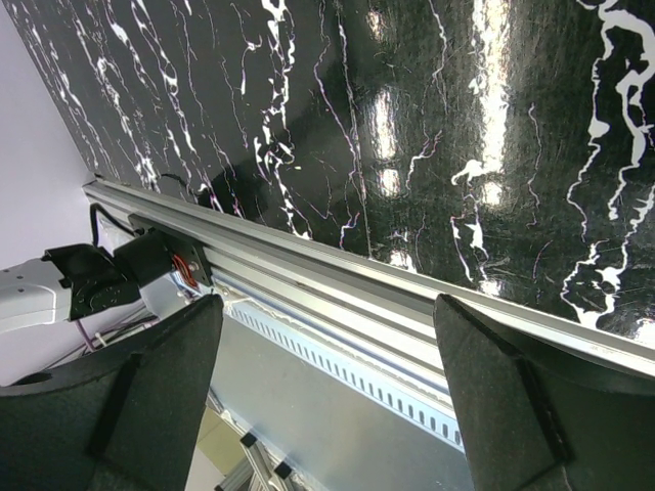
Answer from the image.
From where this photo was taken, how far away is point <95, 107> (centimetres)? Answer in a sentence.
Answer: The camera is 50.3 cm from point <95, 107>.
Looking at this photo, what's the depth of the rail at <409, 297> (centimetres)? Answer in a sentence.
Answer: The rail at <409, 297> sits about 28.6 cm away.
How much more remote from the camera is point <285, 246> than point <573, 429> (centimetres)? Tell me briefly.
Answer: 30.2 cm, approximately.
